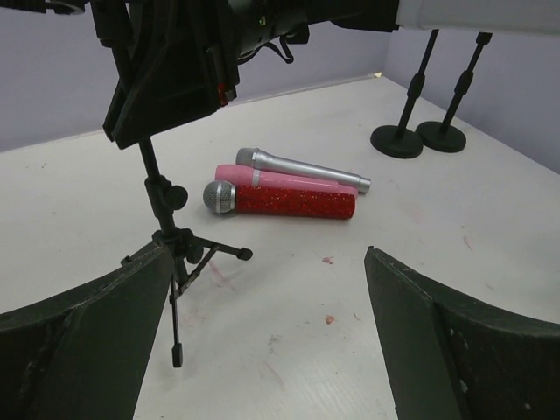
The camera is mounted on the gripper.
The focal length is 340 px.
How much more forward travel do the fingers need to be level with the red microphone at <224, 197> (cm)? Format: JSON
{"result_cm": 26.2}

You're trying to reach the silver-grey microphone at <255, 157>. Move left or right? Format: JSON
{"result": "left"}

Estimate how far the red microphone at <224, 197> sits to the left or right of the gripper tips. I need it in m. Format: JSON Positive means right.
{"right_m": -0.079}

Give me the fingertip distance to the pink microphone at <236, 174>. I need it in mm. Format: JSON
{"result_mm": 414}

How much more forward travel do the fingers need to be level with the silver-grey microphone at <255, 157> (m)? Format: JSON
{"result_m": 0.365}

